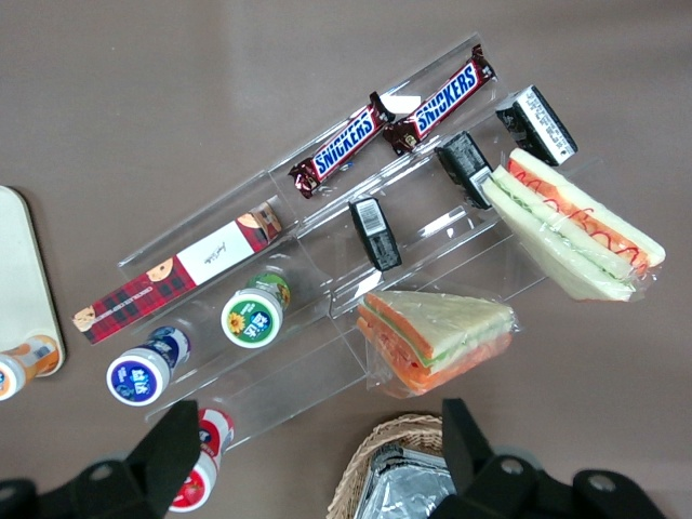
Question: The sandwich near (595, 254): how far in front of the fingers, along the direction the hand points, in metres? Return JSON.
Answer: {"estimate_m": 0.16}

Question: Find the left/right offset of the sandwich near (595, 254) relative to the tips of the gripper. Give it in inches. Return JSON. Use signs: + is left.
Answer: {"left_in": -7}

